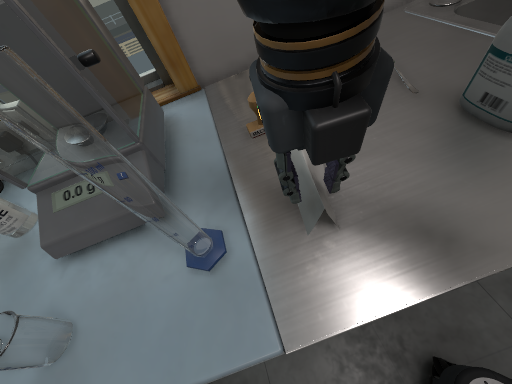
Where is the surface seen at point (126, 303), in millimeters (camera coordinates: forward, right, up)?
(276, -172, -148)

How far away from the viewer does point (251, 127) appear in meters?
0.40

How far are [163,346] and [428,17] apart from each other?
83.9cm

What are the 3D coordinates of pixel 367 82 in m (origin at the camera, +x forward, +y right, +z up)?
(0.112, 0.060, 0.059)

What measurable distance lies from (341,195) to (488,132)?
22.4 cm

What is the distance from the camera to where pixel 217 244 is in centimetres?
28.3

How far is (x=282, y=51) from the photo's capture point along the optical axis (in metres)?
0.10

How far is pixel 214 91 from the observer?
1.828ft

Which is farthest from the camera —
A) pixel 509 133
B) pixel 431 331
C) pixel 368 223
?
pixel 431 331

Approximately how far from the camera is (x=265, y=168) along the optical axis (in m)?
0.35

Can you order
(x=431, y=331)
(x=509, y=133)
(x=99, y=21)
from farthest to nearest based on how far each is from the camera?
(x=431, y=331)
(x=99, y=21)
(x=509, y=133)

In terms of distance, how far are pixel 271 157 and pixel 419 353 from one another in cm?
104.5

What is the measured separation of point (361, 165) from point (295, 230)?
0.14m

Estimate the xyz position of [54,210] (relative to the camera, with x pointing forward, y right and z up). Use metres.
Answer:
(0.339, -0.329, -0.030)

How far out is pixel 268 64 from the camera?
0.11 m

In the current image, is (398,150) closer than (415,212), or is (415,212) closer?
(415,212)

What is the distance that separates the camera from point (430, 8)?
525 mm

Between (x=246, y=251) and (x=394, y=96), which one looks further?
(x=394, y=96)

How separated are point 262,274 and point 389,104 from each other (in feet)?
1.19

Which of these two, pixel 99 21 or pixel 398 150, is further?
pixel 99 21

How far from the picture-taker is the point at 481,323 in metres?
0.83

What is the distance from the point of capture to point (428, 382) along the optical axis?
2.406 feet

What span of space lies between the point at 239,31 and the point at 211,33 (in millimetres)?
70
